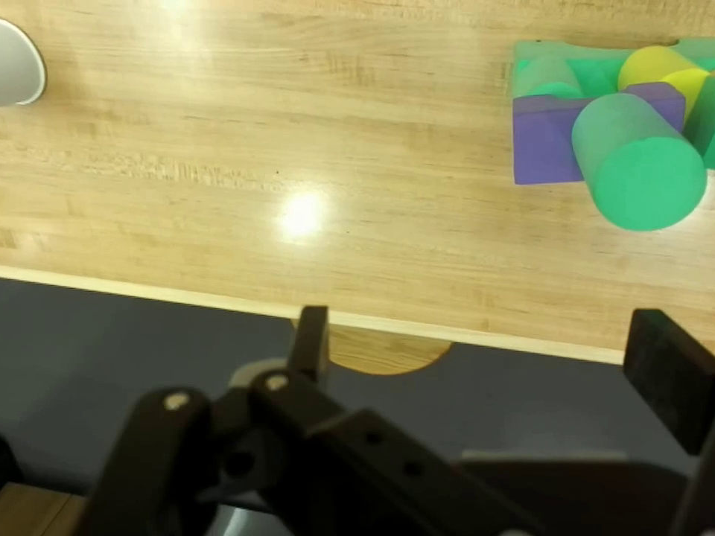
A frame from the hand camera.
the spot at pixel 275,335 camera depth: 207.3 cm
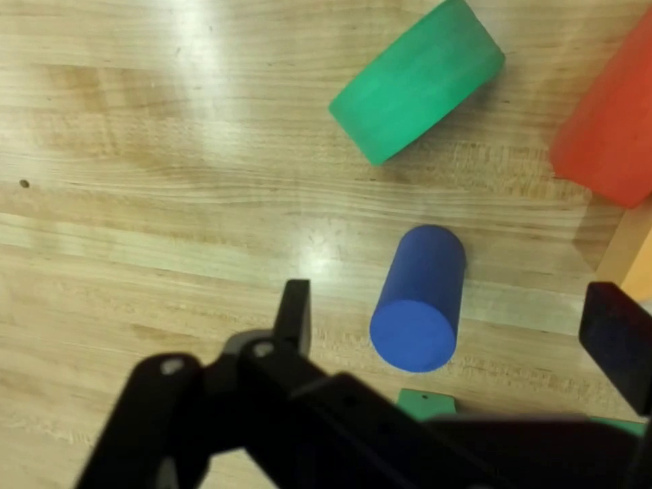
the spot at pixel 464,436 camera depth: 8.8 cm
